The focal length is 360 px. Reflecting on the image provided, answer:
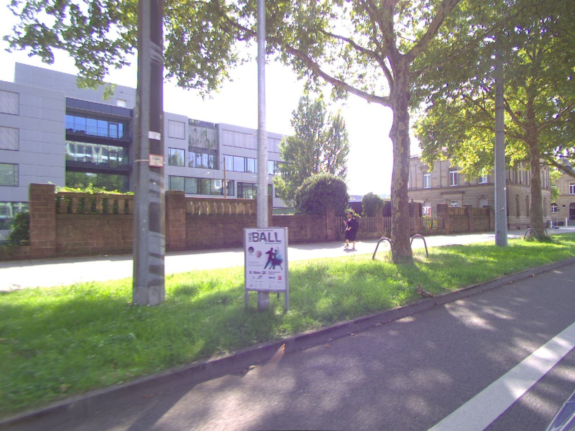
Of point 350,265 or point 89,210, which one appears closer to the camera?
point 350,265

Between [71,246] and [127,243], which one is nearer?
[71,246]

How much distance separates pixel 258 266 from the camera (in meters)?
9.54

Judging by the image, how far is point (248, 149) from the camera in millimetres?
58081

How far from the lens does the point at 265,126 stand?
17.6 ft

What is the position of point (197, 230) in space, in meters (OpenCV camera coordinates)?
(-4.00, 0.64, 16.20)

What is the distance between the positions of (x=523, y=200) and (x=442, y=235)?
2289cm

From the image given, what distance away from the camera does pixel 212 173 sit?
5403 centimetres

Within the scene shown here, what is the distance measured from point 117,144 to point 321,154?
95.9 feet

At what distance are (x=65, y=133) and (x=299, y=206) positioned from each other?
3771 centimetres

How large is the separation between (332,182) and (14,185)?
3712cm

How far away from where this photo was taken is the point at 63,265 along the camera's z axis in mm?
10740

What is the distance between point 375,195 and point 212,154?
117 ft

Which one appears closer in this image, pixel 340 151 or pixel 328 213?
pixel 328 213

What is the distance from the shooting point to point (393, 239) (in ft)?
36.7

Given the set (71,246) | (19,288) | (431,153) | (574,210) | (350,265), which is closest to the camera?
(19,288)

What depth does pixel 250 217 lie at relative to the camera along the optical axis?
17.9 m

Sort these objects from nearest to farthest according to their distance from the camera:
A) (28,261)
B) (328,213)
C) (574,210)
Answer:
(28,261) < (328,213) < (574,210)

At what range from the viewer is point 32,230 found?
40.8 ft

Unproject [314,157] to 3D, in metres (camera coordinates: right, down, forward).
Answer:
(2.80, -5.69, 36.22)

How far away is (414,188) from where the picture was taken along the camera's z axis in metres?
48.1

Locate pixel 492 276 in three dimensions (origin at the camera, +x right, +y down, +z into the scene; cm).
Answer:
(445, 128, 758)

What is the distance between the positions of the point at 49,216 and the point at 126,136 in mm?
40073
